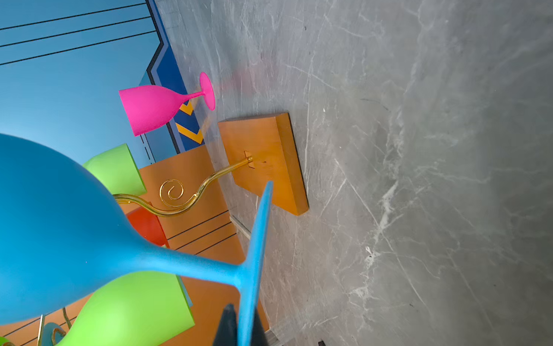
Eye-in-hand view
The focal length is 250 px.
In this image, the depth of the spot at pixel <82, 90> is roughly 23 in.
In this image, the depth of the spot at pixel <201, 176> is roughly 28 in.
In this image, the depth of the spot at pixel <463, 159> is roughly 7 in.
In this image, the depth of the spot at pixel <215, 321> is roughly 29 in.
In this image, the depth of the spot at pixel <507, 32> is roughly 5 in.
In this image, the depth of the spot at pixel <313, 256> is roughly 15 in.
